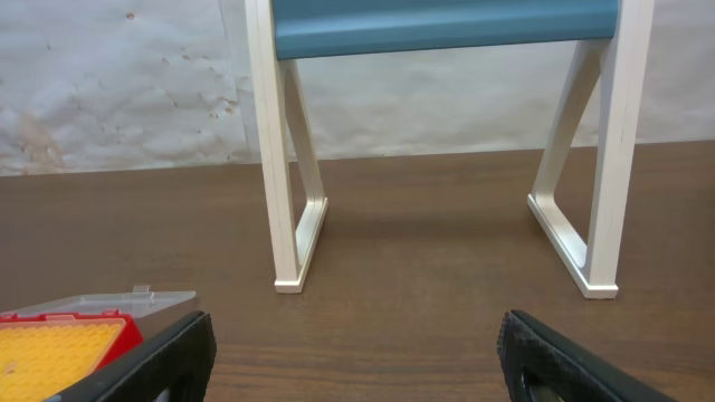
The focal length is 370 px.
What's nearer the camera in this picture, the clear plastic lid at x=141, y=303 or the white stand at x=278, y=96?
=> white stand
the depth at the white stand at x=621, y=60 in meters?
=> 0.265
